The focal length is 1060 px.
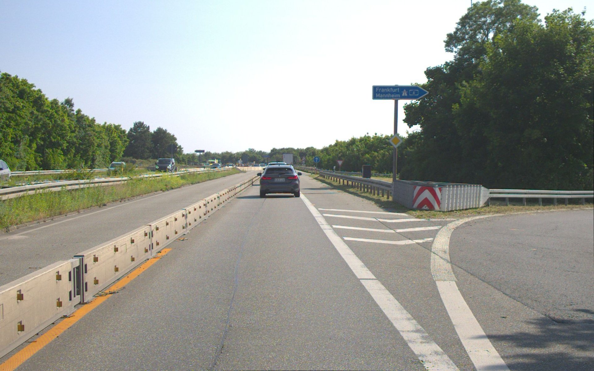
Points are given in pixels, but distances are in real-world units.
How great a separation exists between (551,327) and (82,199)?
25.8 m

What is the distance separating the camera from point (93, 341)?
367 inches

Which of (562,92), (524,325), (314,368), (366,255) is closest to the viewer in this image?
(314,368)

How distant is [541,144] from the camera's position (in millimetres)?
57545

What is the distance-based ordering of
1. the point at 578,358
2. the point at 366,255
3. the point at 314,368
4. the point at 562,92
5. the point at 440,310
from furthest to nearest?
the point at 562,92
the point at 366,255
the point at 440,310
the point at 578,358
the point at 314,368

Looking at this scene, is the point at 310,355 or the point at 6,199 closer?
the point at 310,355

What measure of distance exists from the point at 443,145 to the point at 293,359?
58.9 m

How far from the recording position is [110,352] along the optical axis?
871 centimetres

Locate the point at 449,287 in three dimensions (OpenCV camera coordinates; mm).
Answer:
(1974, 1333, 13504)

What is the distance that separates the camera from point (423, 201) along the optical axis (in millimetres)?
32476

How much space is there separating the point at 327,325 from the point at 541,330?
2.04 meters

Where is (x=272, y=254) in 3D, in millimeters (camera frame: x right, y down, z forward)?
(-377, 1234, 18020)

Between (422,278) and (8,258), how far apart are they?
7.51 meters

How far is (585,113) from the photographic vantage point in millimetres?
55261

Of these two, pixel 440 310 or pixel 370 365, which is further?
pixel 440 310

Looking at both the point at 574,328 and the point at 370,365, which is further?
the point at 574,328

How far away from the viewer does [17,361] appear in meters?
8.32

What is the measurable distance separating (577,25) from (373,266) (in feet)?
144

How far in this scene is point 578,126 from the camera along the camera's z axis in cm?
5577

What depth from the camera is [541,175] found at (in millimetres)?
57175

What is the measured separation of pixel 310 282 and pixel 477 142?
2016 inches

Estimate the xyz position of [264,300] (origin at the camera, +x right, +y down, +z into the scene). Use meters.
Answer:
(-0.34, 1.34, 12.07)

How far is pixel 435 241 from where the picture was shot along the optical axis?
21307 mm
